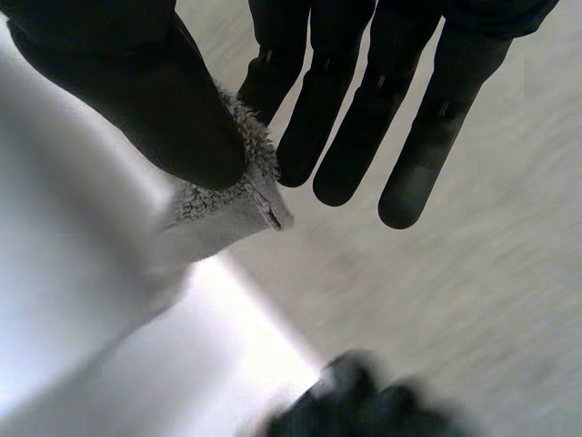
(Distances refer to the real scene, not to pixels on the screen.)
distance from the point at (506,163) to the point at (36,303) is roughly 54.3 centimetres
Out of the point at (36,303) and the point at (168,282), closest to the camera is the point at (36,303).
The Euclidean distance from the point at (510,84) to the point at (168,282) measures 49.3 centimetres.
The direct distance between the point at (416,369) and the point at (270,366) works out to 23.3 centimetres.
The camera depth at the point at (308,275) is 58.3 centimetres.
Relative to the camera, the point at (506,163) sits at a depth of 45.6 centimetres.
